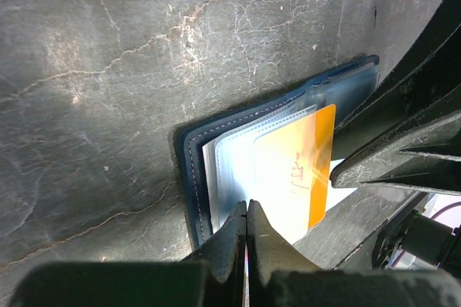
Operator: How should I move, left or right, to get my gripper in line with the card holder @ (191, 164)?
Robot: Left
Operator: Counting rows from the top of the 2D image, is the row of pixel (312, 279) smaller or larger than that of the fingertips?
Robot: Larger
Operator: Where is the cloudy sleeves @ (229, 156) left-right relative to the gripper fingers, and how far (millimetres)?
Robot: Left 7mm
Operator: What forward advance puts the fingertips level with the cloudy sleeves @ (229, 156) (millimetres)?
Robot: About 9mm
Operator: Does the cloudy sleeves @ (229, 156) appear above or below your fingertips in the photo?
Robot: Above
